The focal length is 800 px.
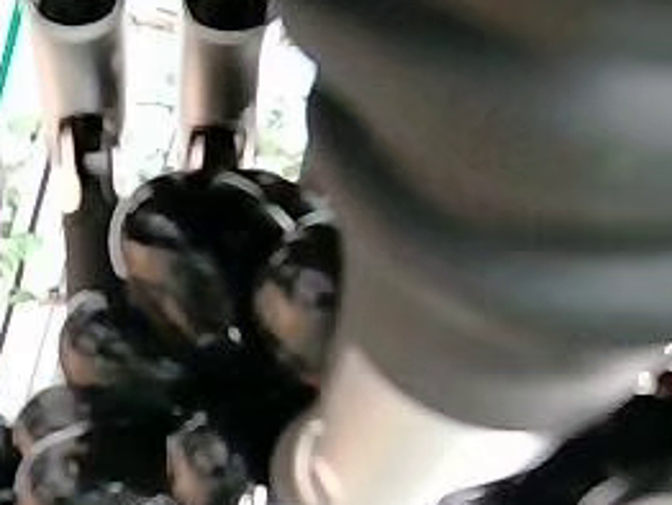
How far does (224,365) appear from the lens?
0.390ft

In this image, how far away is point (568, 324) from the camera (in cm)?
6.5

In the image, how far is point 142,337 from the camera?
0.400 feet

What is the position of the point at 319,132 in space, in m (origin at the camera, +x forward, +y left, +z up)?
(0.072, 0.002, 0.010)

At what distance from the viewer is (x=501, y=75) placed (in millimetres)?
59

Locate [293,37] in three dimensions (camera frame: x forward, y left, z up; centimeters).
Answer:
(7.1, 0.4, 1.7)

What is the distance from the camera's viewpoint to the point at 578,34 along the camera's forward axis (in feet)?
0.183

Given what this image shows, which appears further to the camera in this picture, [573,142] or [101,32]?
[101,32]

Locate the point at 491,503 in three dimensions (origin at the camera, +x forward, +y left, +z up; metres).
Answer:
(0.114, -0.021, -0.035)

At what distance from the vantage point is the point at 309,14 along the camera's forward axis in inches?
2.67

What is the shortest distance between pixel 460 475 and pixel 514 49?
4.5 cm

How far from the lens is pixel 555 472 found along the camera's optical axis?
11.1 cm

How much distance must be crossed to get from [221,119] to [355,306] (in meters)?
0.091

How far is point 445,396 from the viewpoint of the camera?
3.01 inches

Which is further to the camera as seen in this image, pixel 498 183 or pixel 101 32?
pixel 101 32

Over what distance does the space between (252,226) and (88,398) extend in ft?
0.120

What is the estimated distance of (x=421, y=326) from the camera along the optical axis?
0.236 feet

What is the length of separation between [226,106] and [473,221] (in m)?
0.101
